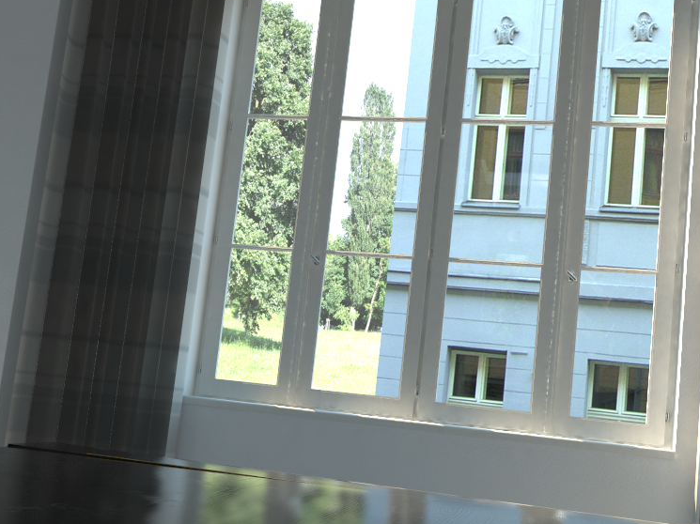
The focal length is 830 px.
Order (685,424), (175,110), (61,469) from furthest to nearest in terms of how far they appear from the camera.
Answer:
(175,110)
(685,424)
(61,469)

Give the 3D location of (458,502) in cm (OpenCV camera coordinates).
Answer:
(18, 39, 134)

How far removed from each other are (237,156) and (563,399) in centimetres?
178

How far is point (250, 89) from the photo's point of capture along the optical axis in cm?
385

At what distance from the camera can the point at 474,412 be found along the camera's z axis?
3.35 metres

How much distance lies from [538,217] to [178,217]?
1.52 meters

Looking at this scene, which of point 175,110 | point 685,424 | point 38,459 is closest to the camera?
point 38,459

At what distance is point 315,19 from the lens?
3.85 meters

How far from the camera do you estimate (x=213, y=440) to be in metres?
3.47

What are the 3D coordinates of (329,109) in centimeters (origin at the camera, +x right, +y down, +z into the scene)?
(-9, -68, 374)

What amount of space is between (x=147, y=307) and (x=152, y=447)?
23.6 inches

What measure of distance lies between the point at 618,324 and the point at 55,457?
8.04 feet

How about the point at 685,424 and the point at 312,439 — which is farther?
the point at 312,439

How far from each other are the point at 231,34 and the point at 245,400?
1655 mm

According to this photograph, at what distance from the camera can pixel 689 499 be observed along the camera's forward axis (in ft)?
9.92

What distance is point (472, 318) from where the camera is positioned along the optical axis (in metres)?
3.43

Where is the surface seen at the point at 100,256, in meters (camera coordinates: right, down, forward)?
(-1.09, -0.02, 3.62)

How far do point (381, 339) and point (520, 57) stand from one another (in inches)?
52.5

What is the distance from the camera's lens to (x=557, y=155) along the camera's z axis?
3.47m

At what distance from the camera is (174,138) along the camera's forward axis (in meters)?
3.64

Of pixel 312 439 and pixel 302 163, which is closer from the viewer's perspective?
pixel 312 439

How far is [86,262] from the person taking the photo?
361 cm

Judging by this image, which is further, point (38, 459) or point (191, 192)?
point (191, 192)
